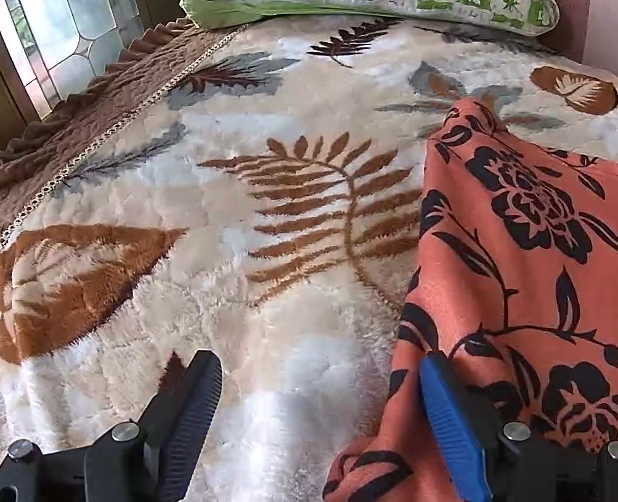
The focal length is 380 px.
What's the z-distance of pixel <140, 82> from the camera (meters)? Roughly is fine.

0.38 m

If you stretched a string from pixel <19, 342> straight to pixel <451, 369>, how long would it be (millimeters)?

224 mm

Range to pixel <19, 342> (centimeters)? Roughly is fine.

17 cm

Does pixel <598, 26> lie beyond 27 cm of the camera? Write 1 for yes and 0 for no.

1

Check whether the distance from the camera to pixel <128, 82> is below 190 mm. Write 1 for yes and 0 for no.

0

